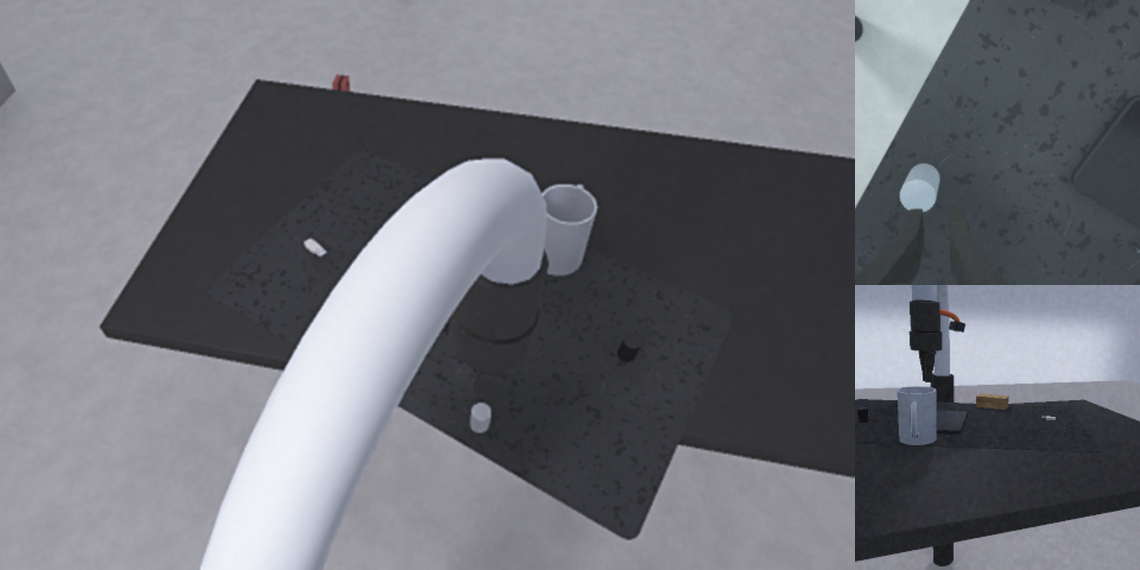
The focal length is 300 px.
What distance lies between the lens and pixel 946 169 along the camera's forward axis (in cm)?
20.5

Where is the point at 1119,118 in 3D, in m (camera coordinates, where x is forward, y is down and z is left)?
(0.202, -0.016, -0.079)

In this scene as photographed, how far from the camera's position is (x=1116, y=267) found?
241 millimetres

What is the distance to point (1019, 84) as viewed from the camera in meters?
0.196

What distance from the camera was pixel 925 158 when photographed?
20.2 cm

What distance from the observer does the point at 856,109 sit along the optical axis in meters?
0.973

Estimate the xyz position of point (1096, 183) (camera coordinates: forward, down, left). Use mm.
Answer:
(211, 29, -68)

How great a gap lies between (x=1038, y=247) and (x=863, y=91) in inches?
35.86

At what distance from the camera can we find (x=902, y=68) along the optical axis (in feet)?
3.138

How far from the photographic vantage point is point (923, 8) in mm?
918

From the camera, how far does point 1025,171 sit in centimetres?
21.2

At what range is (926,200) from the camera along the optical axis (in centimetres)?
17.7

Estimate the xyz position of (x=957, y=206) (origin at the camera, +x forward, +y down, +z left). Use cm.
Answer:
(21.3, 4.6, 2.9)
